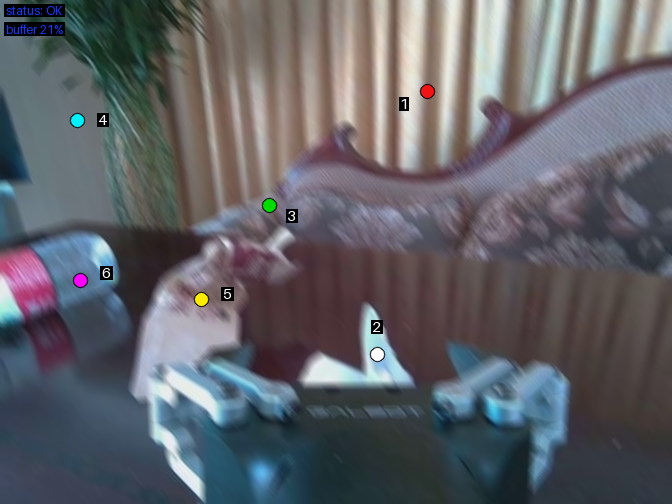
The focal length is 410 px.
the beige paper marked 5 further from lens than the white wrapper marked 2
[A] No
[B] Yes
B
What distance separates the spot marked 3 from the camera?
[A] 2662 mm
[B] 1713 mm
B
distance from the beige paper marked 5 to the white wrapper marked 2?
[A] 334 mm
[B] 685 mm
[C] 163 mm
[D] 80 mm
C
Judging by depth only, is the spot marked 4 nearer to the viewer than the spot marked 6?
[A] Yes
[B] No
B
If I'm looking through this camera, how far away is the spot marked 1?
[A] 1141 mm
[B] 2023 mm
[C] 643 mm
B
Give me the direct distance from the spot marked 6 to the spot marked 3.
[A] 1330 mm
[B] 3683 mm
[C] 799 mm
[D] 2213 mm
A
